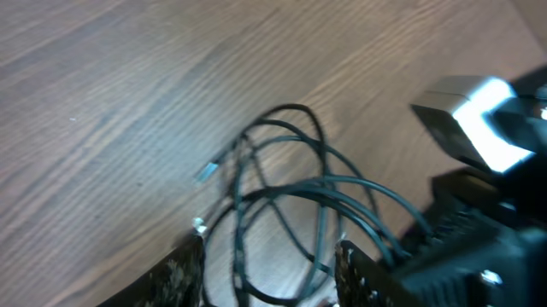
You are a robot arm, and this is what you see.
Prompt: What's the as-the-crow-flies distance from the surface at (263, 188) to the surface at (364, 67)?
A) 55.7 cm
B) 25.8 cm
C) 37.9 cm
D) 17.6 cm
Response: B) 25.8 cm

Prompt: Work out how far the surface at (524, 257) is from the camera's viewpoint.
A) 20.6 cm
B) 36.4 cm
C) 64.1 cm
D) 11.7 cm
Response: D) 11.7 cm

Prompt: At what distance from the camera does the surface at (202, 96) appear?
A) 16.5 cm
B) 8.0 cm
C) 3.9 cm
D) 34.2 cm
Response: D) 34.2 cm

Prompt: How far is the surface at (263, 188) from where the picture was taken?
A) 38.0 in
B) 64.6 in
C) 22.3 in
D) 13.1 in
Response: D) 13.1 in

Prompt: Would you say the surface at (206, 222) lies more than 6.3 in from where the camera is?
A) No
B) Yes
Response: B) Yes

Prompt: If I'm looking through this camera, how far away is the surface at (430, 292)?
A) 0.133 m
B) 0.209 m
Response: A) 0.133 m

